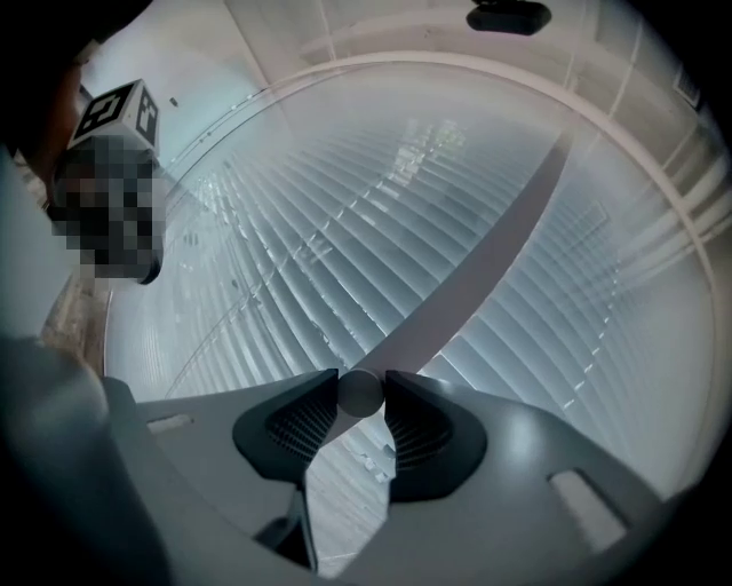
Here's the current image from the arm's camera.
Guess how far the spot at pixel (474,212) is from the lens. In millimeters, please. 181 mm
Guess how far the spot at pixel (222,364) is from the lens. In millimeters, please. 183 mm
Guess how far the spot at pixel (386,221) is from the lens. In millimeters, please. 201 mm
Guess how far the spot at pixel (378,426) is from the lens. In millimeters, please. 126 mm
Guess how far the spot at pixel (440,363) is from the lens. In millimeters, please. 134 mm
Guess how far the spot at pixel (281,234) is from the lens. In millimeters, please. 229 mm
